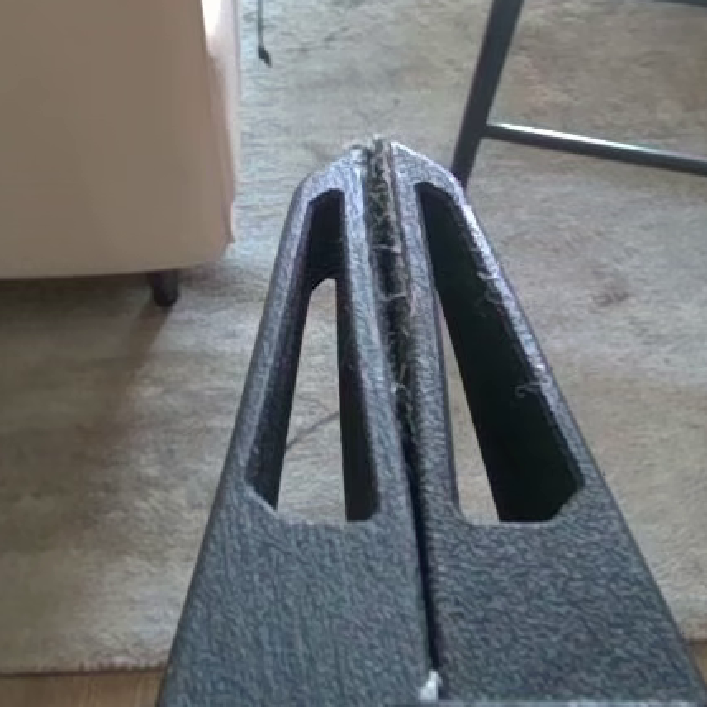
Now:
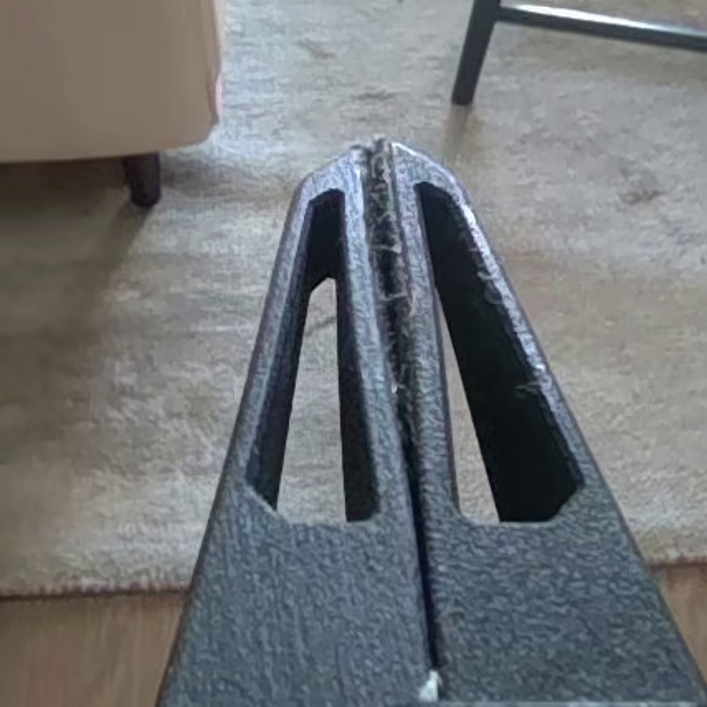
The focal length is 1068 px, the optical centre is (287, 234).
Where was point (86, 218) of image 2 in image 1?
[112, 317]
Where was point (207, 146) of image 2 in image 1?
[222, 255]
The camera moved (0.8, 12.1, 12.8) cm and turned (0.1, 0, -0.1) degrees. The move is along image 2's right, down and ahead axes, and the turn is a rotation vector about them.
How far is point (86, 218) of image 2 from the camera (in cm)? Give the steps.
Match in image 1: (112, 317)
Lens distortion: small
With the camera's turn undone = (112, 317) rotated by (-0.1, 0, 0.1) degrees = (112, 319)
Shift in y = 319 - 218 = 101 px
Pixels from centre = 319 - 234 = 85 px
Depth = (focal length * move down - pixels from centre * move ahead) / shift = (1068 * 12.1 - 85 * 12.8) / 101 = (12922.8 - 1088) / 101 = 11834.8 / 101 = 117.2 cm
